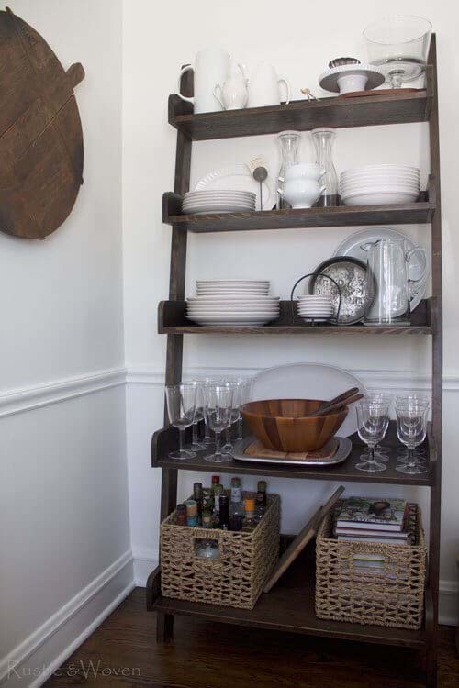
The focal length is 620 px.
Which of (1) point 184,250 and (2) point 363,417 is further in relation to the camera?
(1) point 184,250

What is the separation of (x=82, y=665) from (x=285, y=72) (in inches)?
79.1

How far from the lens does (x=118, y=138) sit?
2271 millimetres

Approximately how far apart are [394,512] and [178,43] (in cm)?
175

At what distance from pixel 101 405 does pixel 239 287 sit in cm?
66

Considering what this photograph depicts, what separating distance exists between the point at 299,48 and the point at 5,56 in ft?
3.25

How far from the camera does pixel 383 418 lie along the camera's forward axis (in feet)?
6.02

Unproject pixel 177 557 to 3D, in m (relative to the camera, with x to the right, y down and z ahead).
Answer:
(-0.16, 0.66, 1.93)

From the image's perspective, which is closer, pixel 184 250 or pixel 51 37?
pixel 51 37

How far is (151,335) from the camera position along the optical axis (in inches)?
91.2

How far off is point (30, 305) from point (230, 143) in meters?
0.94

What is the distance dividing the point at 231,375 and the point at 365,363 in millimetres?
472

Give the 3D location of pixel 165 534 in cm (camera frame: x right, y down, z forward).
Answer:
(-20, 59, 194)

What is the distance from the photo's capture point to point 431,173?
1.75m

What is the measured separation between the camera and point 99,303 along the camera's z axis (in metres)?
2.15

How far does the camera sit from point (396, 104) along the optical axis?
1.85m

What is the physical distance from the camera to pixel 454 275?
2.00 meters

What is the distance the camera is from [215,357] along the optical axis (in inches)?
88.5

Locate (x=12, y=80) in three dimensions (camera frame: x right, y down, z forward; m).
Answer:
(-0.57, -0.69, 1.62)

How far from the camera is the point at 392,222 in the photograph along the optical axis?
6.59ft
